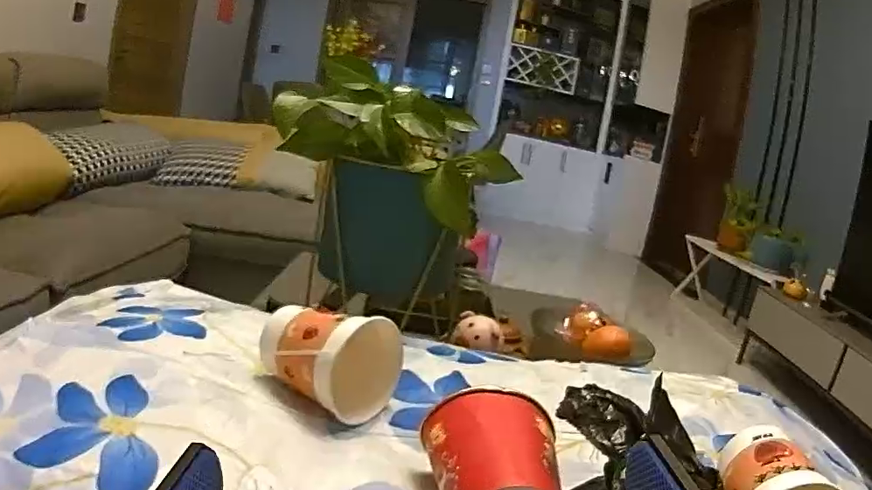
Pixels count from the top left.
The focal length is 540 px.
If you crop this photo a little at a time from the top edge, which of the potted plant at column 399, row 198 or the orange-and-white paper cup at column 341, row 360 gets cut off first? the potted plant
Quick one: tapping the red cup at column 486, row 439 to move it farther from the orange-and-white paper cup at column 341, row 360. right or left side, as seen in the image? left
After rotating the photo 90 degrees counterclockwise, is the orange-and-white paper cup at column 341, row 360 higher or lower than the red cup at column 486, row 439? lower
